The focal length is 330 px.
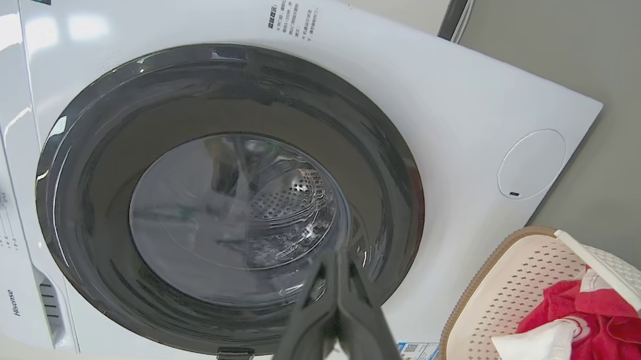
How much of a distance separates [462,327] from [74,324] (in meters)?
0.657

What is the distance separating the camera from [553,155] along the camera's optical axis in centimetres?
51.4

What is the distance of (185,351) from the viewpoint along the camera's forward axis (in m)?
0.571

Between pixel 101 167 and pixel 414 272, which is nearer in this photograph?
pixel 101 167

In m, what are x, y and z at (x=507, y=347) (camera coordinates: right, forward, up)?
(0.274, 0.434, -0.244)

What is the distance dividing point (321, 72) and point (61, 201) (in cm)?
35.3

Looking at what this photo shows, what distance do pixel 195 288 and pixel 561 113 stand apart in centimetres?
63.9

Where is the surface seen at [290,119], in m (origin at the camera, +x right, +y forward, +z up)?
(-0.035, 0.405, 0.070)

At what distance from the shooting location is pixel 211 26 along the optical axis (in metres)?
0.378

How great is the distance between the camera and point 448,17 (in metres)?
0.972

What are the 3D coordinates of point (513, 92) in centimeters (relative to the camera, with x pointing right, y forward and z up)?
(26.6, 45.8, 12.0)

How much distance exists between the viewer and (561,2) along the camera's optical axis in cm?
64.7

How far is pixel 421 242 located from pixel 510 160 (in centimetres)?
18.9

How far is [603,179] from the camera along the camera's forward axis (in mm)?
477

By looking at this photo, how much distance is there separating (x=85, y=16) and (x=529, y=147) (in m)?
0.592

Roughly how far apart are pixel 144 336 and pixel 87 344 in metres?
0.137

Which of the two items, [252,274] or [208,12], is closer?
[208,12]

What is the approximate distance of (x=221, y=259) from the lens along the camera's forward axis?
557 millimetres

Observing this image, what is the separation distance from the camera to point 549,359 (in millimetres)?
358

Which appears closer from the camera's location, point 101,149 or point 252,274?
point 101,149

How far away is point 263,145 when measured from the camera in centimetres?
46.3
